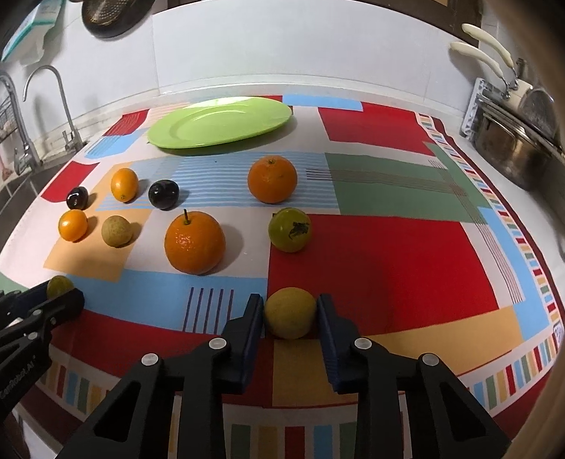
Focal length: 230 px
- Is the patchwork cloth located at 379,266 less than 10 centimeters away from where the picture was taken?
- No.
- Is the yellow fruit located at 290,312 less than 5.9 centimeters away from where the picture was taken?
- No.
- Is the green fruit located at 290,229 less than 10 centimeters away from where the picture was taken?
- No.
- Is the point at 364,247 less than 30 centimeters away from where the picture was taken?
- Yes.
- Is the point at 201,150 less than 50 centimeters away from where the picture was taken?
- Yes.
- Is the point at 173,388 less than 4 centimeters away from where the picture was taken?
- No.
